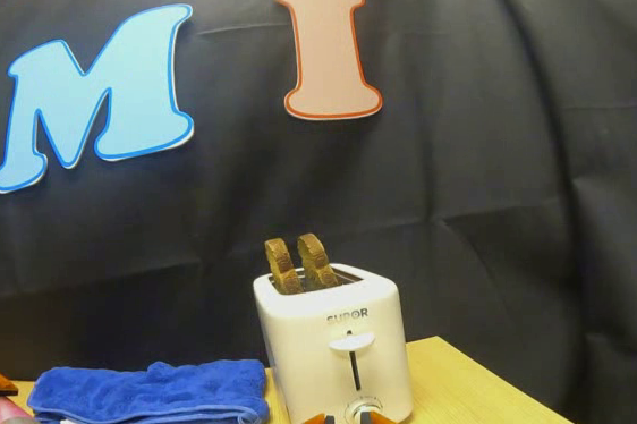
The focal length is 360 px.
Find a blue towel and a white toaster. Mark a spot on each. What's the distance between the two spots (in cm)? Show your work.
Blue towel: at (156, 406), depth ≈ 31.4 cm
White toaster: at (328, 327), depth ≈ 26.4 cm
Gap across the image ≈ 21.5 cm
Depth gap = 31.4 − 26.4 = 5.0 cm
Total distance = √(gap across the image² + depth gap²) = √(21.5² + 5.0²) = 22.1 cm
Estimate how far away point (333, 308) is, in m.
0.264
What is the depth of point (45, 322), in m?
0.386
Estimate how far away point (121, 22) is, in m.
0.352
